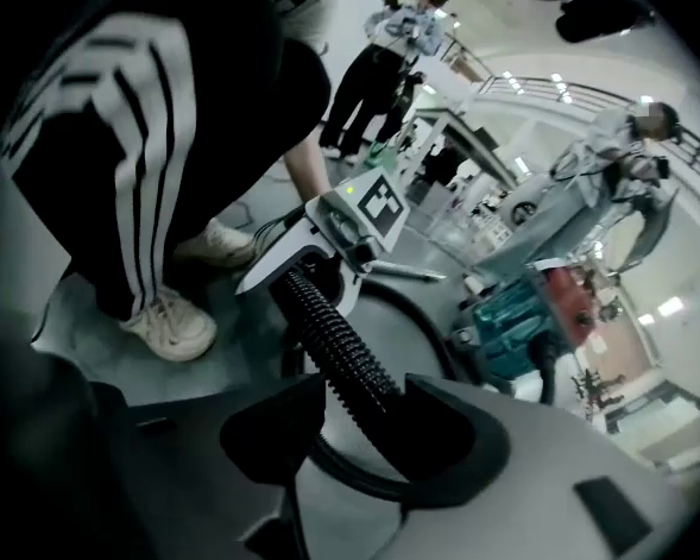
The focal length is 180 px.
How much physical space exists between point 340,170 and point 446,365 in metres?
1.351

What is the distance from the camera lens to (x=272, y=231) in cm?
54.8

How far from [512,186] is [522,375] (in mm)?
1751

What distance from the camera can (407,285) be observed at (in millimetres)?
658

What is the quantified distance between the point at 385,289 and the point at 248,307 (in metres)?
0.377

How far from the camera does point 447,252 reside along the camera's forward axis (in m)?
1.071

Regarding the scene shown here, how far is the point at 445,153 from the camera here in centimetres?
186.0

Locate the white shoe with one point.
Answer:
[168, 325]

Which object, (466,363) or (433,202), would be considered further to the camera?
(433,202)

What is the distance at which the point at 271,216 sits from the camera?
58.7 centimetres

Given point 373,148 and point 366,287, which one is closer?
point 366,287

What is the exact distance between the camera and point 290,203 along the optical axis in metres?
0.680

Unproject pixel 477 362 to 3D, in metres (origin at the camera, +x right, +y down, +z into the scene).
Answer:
(0.389, 0.252, 0.445)

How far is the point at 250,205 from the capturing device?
1.902ft

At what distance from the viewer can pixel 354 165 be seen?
4.809 feet

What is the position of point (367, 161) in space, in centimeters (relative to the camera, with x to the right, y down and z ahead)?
(16.9, -123.8, 167.8)

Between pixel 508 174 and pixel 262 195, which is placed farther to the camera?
pixel 508 174

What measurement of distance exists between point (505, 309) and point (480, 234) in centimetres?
168.5
